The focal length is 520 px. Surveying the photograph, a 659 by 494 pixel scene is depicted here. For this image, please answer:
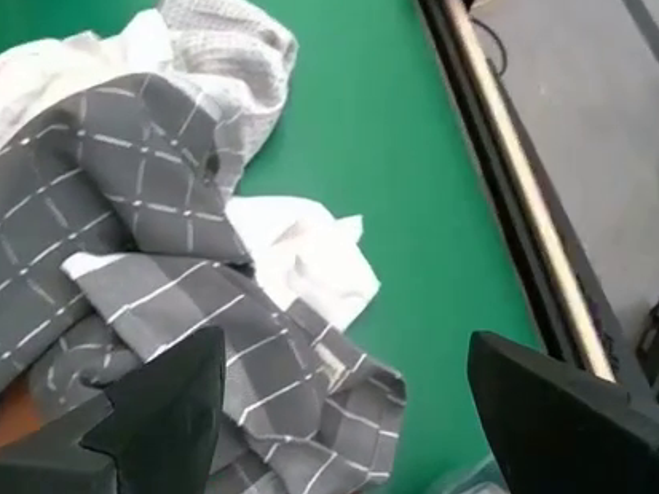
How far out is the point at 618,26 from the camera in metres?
1.791

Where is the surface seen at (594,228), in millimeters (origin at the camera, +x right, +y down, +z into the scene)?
(731, -50, 1462)

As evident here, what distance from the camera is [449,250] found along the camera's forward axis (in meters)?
0.416

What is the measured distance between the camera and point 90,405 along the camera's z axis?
0.223 ft

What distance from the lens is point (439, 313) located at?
39.4 centimetres

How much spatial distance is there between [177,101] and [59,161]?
81 mm

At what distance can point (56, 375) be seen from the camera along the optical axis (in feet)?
0.833

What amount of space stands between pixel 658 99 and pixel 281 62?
5.575ft

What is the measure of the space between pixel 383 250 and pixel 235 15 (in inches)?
9.17

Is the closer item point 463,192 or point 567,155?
point 463,192

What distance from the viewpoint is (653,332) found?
123.8 centimetres

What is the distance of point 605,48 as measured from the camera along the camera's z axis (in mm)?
1742

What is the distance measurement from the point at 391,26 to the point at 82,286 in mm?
379

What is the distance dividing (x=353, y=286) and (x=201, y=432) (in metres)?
0.288

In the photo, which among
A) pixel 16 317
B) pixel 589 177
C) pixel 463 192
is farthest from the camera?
pixel 589 177

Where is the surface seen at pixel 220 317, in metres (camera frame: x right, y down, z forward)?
(-0.063, 0.041, 0.294)

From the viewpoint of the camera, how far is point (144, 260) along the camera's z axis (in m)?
0.296

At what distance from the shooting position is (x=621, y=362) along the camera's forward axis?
0.697 meters

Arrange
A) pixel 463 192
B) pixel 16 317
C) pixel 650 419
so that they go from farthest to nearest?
1. pixel 463 192
2. pixel 16 317
3. pixel 650 419

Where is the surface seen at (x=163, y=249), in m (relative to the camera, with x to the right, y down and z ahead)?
(-0.098, 0.001, 0.301)

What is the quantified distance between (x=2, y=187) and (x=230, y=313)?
0.440 ft

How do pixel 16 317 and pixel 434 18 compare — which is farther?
pixel 434 18

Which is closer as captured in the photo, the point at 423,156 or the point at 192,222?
the point at 192,222
